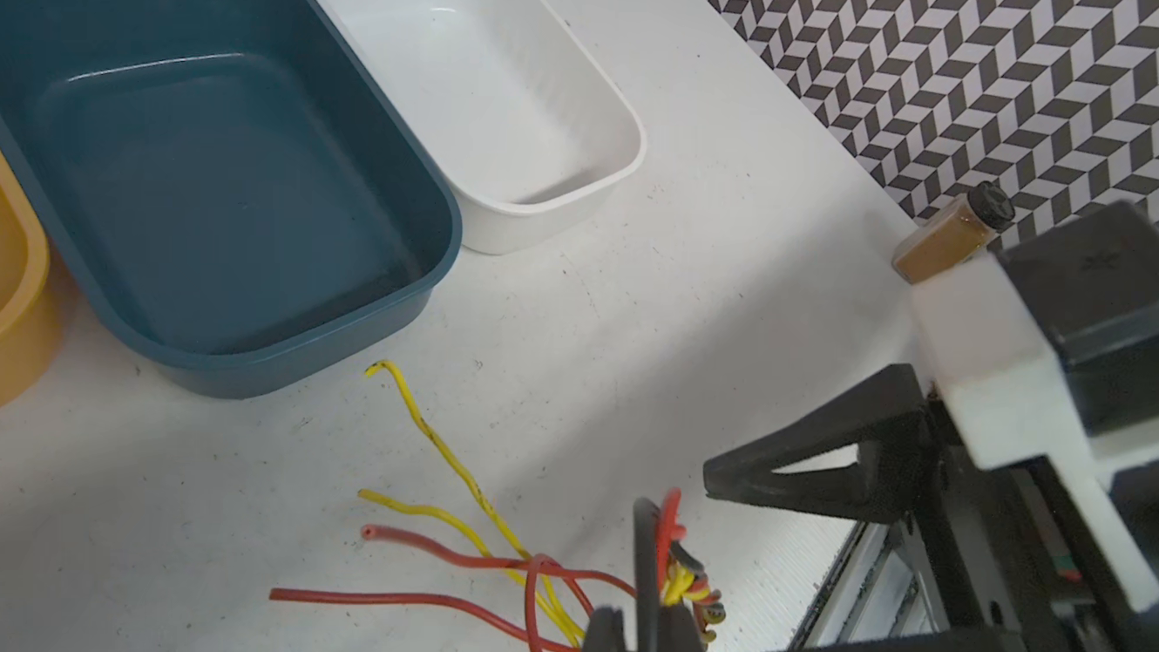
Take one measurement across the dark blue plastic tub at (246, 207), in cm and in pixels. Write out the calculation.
Real size ≈ 18.9 cm
Opposite edges: (49, 234), (351, 51)
Size in pixels = √((351 − 49)² + (234 − 51)²) = 353 px
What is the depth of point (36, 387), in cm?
28.6
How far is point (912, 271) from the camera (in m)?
0.620
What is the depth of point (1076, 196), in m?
0.612
